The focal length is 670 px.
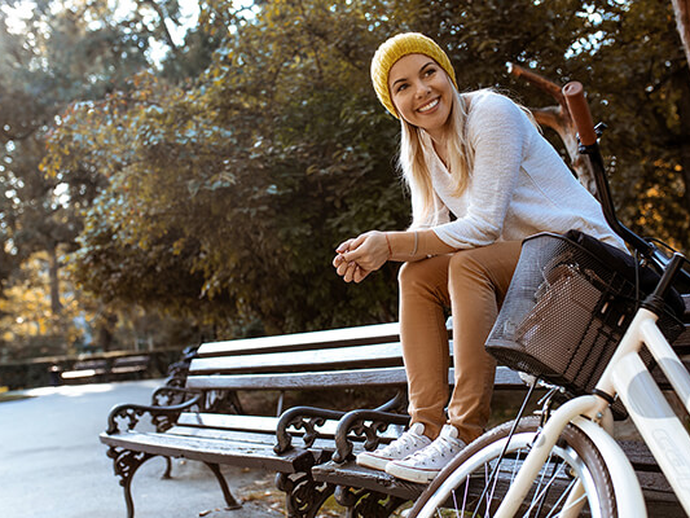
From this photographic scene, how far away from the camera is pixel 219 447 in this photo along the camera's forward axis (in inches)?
126

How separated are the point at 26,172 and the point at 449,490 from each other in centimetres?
2027

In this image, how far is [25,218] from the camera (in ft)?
65.0

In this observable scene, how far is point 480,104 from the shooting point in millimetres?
2292

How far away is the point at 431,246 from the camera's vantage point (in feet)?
7.18

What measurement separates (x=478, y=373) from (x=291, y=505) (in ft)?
3.32

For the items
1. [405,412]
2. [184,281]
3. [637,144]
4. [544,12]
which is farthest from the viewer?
[637,144]

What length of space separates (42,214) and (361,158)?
53.3 ft

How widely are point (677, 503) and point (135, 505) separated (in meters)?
3.80

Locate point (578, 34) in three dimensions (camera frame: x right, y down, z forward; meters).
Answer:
(2.31, -2.23, 6.67)

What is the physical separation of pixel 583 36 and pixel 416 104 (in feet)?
16.9

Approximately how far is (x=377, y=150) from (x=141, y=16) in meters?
12.3

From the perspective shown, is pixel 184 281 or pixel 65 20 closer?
pixel 184 281

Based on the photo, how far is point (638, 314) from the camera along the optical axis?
1.49 m

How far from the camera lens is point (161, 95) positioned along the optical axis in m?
7.55

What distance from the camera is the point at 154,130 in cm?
629

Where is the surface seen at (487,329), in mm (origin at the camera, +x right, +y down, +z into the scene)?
(427, 212, 2017)

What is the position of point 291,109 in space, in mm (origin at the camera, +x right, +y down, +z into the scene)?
(-560, -1579, 7113)

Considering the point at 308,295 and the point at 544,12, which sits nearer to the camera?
the point at 544,12

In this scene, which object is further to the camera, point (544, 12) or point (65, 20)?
point (65, 20)

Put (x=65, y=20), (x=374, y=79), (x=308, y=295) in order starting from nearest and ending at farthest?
(x=374, y=79) < (x=308, y=295) < (x=65, y=20)

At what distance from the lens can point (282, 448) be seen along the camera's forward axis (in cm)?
271

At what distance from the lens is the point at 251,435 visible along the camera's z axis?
11.8 ft
